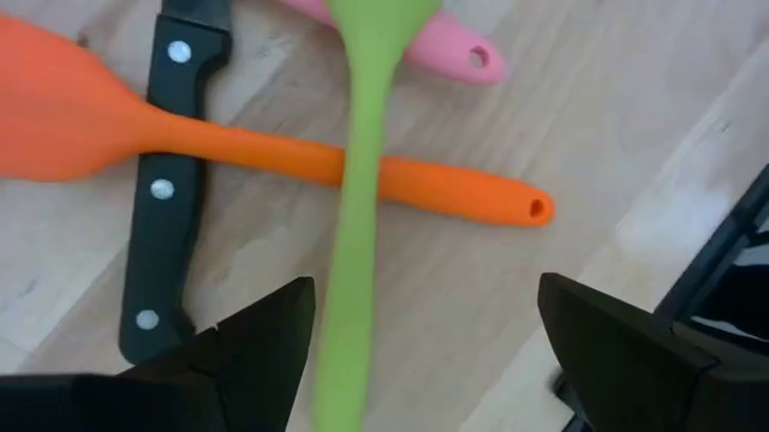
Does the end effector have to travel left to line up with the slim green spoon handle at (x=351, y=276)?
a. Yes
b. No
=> a. Yes
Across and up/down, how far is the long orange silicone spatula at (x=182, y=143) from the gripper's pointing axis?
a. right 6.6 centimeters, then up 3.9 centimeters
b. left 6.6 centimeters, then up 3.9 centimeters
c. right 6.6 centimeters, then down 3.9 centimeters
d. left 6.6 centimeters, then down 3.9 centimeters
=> b. left 6.6 centimeters, then up 3.9 centimeters
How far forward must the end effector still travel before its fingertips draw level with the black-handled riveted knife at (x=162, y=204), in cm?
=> 1.0 centimeters
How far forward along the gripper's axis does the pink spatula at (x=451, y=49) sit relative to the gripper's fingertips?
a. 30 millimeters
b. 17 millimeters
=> a. 30 millimeters
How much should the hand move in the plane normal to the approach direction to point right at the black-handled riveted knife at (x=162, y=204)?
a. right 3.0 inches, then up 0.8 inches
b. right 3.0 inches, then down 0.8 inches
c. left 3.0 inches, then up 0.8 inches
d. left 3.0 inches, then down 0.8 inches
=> c. left 3.0 inches, then up 0.8 inches
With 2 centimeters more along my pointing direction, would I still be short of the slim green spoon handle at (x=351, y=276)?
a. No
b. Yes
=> a. No
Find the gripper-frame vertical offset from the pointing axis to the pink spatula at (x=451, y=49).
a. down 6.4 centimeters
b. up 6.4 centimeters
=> b. up 6.4 centimeters
